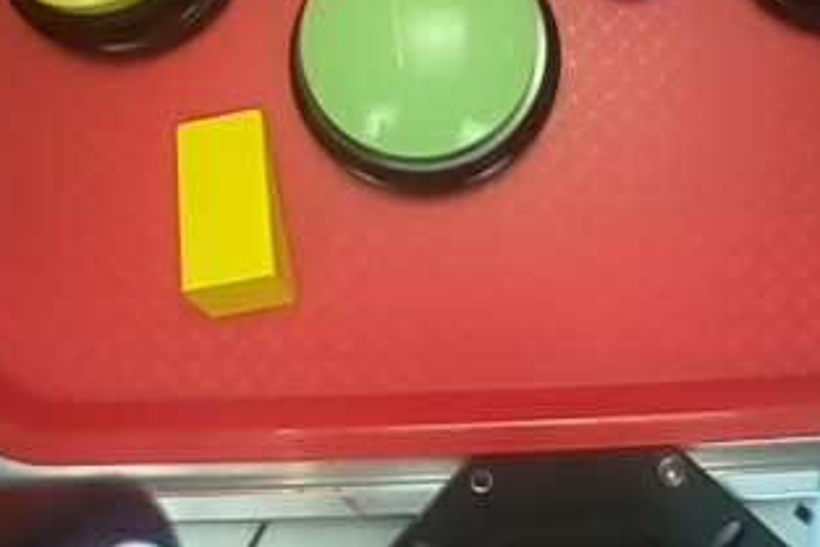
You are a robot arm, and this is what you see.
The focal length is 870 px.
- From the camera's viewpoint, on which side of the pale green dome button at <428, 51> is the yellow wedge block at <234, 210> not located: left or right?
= right
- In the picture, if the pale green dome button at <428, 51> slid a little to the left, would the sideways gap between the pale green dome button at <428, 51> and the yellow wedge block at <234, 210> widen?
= no
